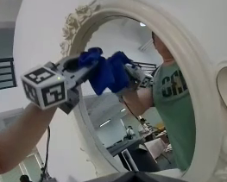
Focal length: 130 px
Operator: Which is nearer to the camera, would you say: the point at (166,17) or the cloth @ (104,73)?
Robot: The point at (166,17)
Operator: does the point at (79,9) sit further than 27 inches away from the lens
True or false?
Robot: False
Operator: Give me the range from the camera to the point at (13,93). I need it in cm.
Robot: About 232.2 centimetres
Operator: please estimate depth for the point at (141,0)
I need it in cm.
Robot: About 25.6 centimetres
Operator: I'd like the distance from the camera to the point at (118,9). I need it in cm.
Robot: About 30.4 centimetres
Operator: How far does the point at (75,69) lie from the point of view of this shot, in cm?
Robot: About 36.0 centimetres
